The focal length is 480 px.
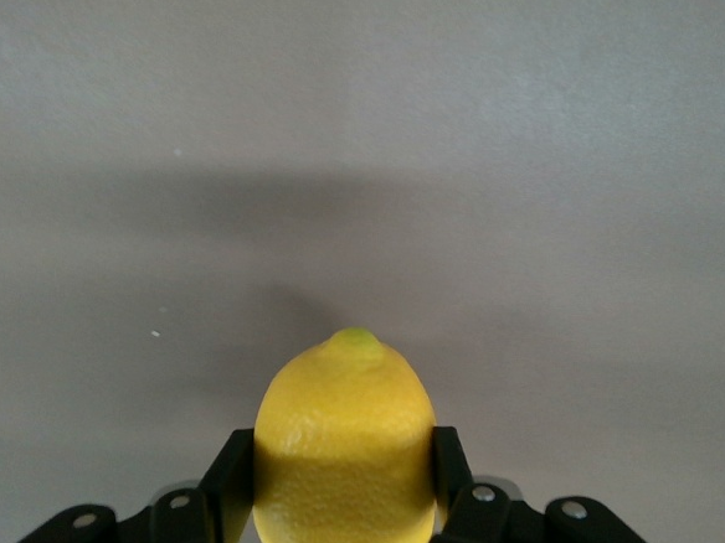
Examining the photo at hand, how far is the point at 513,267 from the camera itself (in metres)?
0.234

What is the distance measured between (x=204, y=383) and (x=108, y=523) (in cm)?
16.5

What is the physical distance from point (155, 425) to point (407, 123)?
0.717 feet

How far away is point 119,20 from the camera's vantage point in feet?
0.741

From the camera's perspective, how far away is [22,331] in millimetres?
273

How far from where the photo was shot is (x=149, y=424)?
278mm

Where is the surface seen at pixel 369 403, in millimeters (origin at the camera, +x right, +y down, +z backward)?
(2, 37, -136)

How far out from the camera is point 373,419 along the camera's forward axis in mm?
133

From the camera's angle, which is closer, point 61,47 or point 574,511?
point 574,511

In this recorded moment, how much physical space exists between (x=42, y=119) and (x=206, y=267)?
0.108 meters

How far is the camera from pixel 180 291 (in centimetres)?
25.6

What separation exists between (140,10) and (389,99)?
4.81 inches

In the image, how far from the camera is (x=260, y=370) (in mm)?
262

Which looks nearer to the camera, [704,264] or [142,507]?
[704,264]

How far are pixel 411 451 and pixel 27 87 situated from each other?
0.250 m

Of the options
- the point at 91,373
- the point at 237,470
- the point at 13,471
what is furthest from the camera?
the point at 13,471

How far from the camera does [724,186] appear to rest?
0.214m

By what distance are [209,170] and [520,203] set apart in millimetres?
152

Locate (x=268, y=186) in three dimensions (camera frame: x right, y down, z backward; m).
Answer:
(-0.046, -0.042, -0.237)

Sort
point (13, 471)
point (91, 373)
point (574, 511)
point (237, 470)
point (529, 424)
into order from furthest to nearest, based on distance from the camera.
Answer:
point (13, 471) → point (91, 373) → point (529, 424) → point (237, 470) → point (574, 511)

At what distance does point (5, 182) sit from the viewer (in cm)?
25.2

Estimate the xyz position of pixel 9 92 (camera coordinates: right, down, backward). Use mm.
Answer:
(-174, -89, -240)

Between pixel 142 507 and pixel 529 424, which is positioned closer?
pixel 529 424
